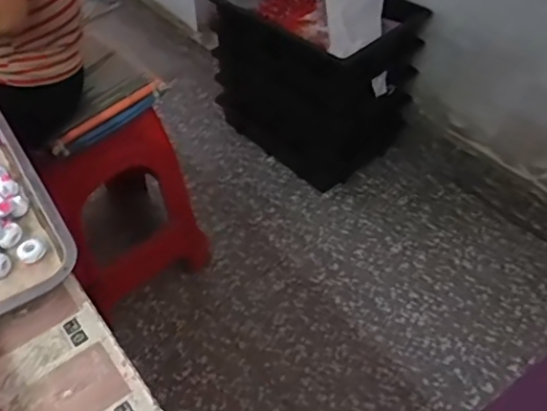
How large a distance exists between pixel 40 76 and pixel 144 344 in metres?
0.658

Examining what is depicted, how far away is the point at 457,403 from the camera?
3.718 ft

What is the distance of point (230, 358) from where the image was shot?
47.32 inches

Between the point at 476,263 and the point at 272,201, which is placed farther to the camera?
the point at 272,201

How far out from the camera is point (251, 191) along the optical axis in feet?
4.625

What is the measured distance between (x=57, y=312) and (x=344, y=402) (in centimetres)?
74.3

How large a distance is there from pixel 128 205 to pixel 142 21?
0.624 meters

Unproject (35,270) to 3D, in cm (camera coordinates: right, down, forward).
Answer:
(-22.1, 6.0, 53.3)

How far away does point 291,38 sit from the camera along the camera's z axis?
117.2cm

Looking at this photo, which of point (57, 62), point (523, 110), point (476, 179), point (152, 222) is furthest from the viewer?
point (152, 222)

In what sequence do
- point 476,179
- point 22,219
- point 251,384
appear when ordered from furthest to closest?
point 476,179, point 251,384, point 22,219

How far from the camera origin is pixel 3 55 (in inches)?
32.71

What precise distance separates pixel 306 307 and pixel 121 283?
1.437 feet

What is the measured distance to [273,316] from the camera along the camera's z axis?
4.094 ft

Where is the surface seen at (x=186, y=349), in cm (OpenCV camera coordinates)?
(-18.2, 29.8, 123.3)

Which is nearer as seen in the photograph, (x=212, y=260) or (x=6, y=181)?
(x=6, y=181)

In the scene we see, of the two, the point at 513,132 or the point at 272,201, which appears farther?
the point at 272,201

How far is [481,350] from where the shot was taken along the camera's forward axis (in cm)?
117.7

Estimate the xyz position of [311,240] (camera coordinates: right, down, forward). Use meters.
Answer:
(0.079, 0.076, 1.328)

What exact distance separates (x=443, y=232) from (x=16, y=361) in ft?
3.256

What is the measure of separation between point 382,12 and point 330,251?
502 millimetres

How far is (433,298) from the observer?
4.048ft

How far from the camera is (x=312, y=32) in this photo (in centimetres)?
120.8
